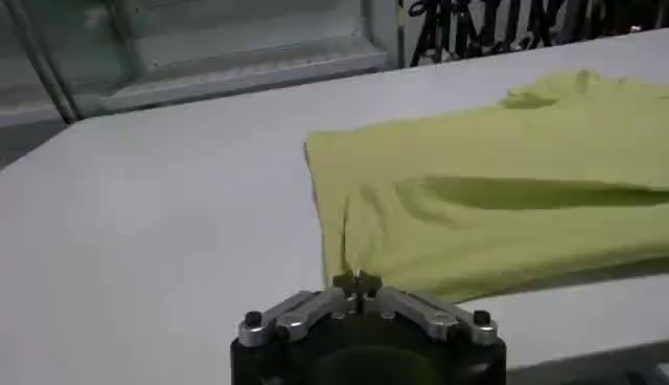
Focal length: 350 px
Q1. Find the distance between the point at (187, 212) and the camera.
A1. 33.5 centimeters

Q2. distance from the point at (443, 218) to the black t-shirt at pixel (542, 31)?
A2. I can't find the black t-shirt in this picture.

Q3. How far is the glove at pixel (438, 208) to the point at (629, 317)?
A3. I'd need a view that shows the glove, and this one doesn't.

